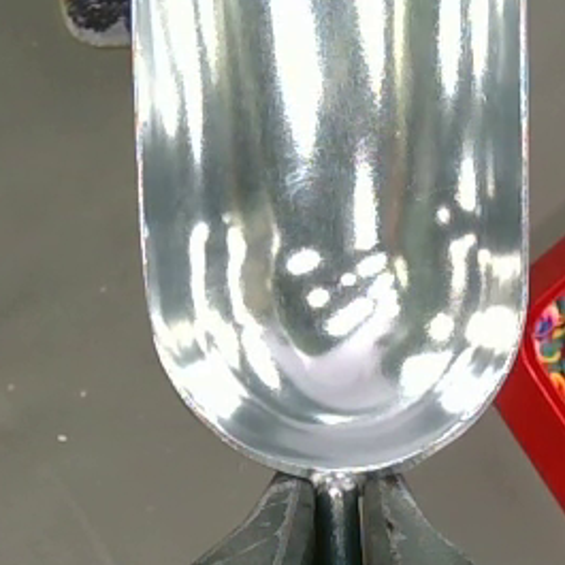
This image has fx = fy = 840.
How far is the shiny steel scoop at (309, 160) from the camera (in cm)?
12.4
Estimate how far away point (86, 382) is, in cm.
36.1
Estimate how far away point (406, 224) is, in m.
0.123
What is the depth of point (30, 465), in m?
0.352
